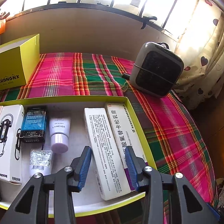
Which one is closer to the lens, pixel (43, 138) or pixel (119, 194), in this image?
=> pixel (119, 194)
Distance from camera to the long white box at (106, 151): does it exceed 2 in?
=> yes
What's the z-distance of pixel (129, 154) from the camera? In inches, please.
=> approx. 3.9 in
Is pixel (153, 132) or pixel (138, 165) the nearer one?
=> pixel (138, 165)
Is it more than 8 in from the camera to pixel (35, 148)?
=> no
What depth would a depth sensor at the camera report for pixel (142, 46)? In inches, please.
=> approx. 8.1 in
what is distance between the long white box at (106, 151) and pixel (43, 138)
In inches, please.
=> approx. 3.3 in
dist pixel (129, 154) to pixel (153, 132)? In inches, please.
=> approx. 4.5 in
